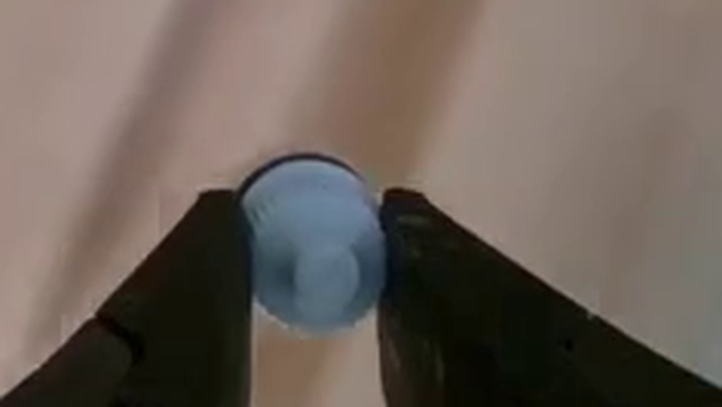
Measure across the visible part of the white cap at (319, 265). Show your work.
True size ≈ 1.8 cm
Edge pixels: (303, 154), (330, 333)
Size in the image = √((330 - 303)² + (333 - 154)²) = 181 px
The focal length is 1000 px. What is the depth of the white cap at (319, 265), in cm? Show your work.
Distance from the camera = focal length · true size / size in the image = 1000 · 1.8 / 181 = 9.9 cm
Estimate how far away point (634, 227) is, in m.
0.30
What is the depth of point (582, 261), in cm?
30.3
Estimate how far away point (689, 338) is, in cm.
30.1
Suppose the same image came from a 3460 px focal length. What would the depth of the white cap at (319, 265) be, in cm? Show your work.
Distance from the camera = focal length · true size / size in the image = 3460 · 1.8 / 181 = 34.4 cm
